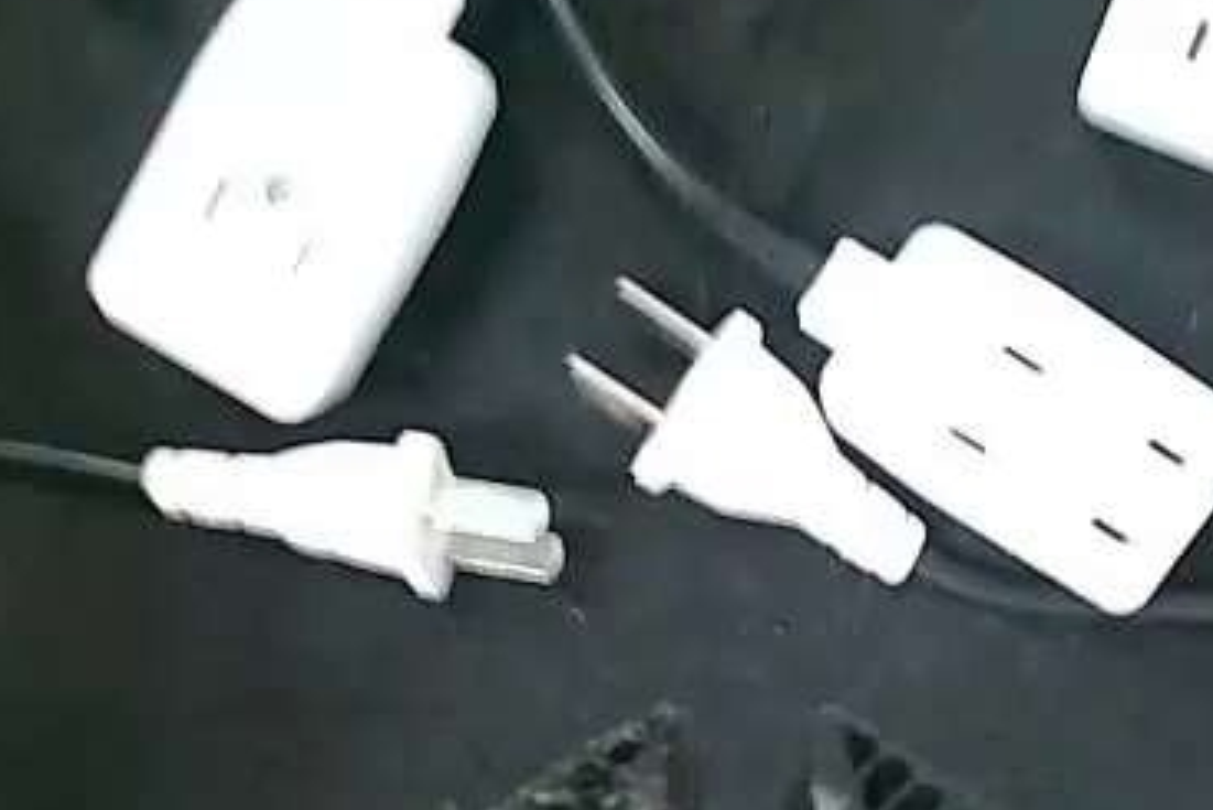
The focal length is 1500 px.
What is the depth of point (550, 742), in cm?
21.1
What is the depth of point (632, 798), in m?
0.120
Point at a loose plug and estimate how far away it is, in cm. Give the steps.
Position in the image: (751, 451)
Endpoints: (684, 494), (807, 394)
Span in pixels = sqrt((807 - 684)**2 + (494 - 394)**2) = 159 px
Physical span ~ 2.1 cm
Depth = focal length * physical span / span in pixels = 1500 * 2.1 / 159 = 19.8 cm
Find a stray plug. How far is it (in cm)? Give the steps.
Position in the image: (368, 500)
Endpoints: (214, 450), (564, 559)
Span in pixels = sqrt((564 - 214)**2 + (559 - 450)**2) = 367 px
Physical span ~ 4.8 cm
Depth = focal length * physical span / span in pixels = 1500 * 4.8 / 367 = 19.6 cm
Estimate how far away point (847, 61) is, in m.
0.193
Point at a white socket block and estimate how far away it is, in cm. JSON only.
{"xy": [1039, 418], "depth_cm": 18.5}
